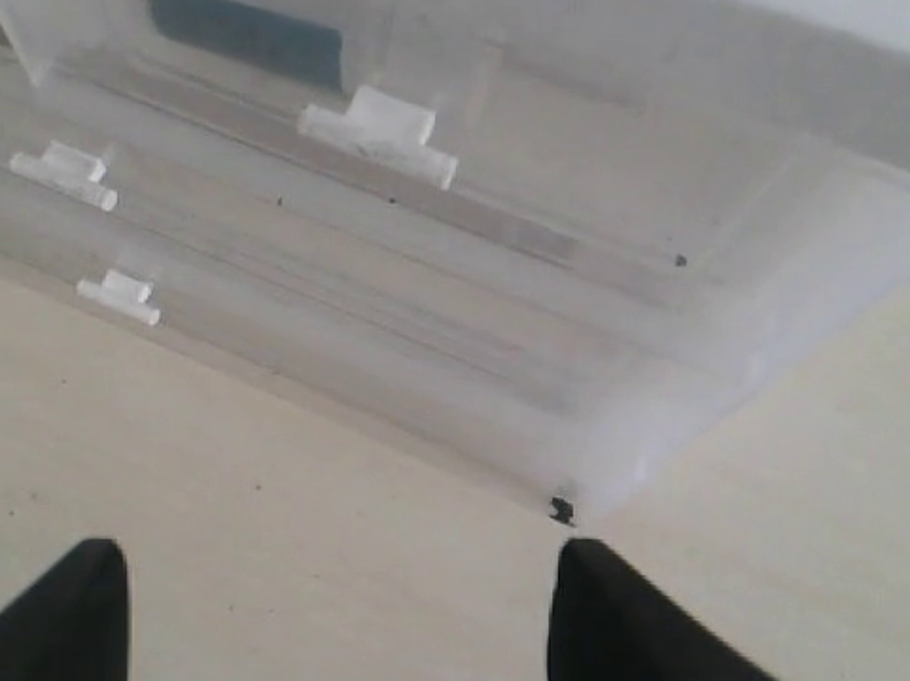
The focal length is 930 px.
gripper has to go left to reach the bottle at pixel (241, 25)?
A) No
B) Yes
B)
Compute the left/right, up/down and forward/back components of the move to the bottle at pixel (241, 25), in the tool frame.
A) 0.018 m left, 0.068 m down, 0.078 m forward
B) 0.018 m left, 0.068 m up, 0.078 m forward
B)
